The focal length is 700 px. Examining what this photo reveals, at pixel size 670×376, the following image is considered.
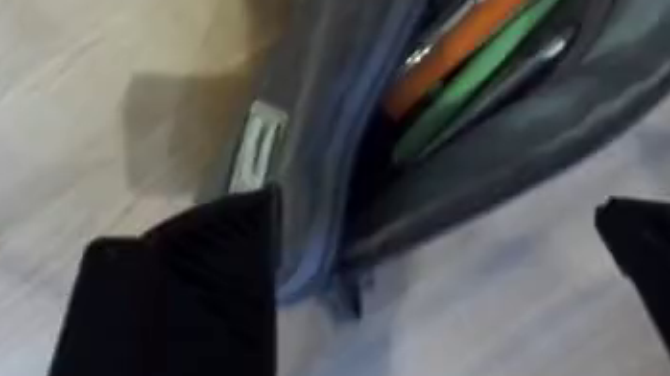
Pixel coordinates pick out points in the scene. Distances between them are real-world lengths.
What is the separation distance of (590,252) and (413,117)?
5.50 inches

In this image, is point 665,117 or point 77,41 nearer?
point 77,41

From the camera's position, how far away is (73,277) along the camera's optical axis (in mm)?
303

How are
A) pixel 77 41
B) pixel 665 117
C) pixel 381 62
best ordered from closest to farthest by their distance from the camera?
pixel 381 62 → pixel 77 41 → pixel 665 117

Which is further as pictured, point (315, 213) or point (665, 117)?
point (665, 117)

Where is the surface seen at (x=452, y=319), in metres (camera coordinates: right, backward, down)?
(0.058, -0.356, 0.065)

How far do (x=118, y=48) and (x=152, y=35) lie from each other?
0.59 inches

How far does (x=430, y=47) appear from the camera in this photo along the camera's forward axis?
27.4 cm

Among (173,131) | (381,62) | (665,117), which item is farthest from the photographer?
(665,117)

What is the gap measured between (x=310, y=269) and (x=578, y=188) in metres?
0.173

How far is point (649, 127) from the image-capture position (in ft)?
1.144

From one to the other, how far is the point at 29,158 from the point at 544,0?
222mm

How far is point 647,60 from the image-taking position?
0.801 ft

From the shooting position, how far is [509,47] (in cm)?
29.0

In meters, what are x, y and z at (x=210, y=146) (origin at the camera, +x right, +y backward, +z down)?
(-0.054, -0.300, -0.018)

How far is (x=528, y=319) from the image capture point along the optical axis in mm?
367

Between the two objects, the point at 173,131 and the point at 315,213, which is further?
the point at 173,131

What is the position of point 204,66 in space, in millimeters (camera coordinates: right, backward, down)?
(-55, -289, -51)

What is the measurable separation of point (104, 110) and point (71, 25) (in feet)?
0.119

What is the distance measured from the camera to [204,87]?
0.956ft

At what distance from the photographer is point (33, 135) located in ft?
0.922

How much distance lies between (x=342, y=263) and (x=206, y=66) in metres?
0.107

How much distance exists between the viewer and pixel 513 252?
1.155 feet
